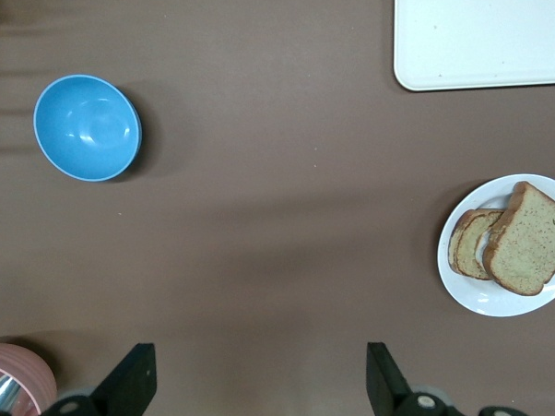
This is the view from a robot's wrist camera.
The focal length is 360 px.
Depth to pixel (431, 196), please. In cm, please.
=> 53.2cm.
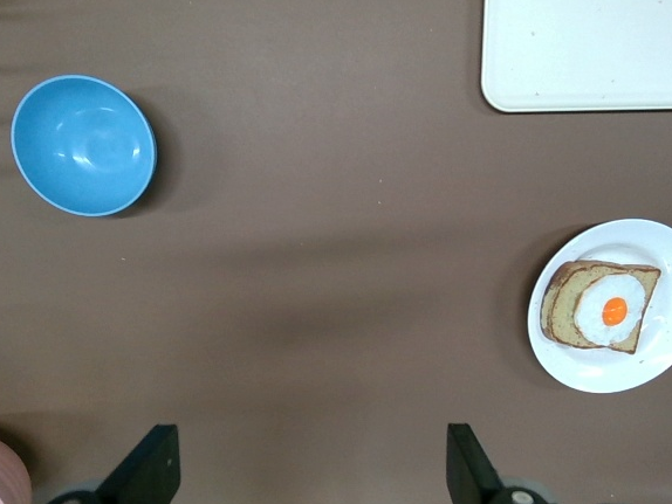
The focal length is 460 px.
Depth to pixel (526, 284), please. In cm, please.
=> 55.6cm.
